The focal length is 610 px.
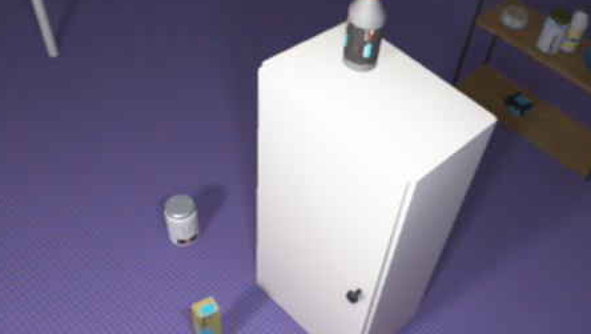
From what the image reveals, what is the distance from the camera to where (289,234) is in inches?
49.84

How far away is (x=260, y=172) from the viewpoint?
1.23 m

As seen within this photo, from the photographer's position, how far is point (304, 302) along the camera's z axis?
1.38 m

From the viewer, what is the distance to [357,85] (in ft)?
3.37

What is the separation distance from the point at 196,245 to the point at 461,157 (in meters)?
0.86

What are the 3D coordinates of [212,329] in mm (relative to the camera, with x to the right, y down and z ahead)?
(-180, 356, 1344)

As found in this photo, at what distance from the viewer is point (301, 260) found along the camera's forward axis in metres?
1.28

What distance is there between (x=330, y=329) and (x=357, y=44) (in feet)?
2.16

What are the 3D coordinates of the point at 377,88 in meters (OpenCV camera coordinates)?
(0.139, -0.133, 1.027)

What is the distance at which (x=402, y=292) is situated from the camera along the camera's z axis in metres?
1.25

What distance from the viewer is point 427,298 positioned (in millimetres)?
1538

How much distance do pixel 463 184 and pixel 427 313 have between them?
21.38 inches

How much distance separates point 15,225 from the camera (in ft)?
5.36

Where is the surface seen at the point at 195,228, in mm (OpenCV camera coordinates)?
(-252, 157, 1585)

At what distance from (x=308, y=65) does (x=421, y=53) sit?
129.4cm

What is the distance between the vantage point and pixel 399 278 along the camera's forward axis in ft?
3.84
